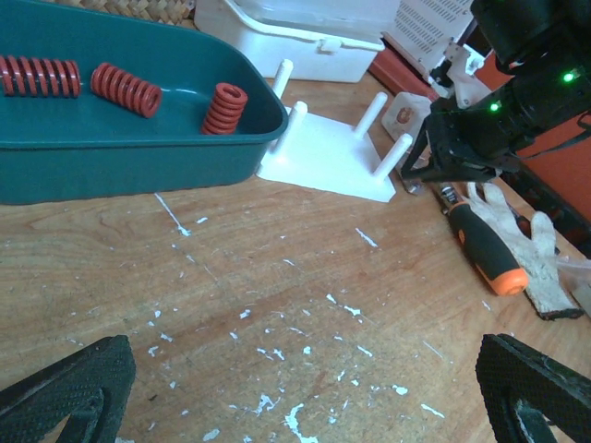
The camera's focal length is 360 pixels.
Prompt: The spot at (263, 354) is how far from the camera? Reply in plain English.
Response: Roughly 233 millimetres from the viewpoint.

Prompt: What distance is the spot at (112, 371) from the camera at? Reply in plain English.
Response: Close to 86 millimetres.

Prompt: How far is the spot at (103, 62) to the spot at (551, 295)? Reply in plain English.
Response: About 521 millimetres apart.

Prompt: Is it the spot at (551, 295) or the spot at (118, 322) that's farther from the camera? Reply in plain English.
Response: The spot at (551, 295), I'd say.

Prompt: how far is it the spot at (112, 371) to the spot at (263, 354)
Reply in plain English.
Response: Approximately 156 millimetres.

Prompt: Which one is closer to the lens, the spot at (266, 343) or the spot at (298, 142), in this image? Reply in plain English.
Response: The nearer one is the spot at (266, 343).

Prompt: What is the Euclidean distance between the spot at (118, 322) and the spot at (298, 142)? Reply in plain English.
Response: Somewhere around 253 millimetres.

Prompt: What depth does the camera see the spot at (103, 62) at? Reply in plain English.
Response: I'd say 317 millimetres.

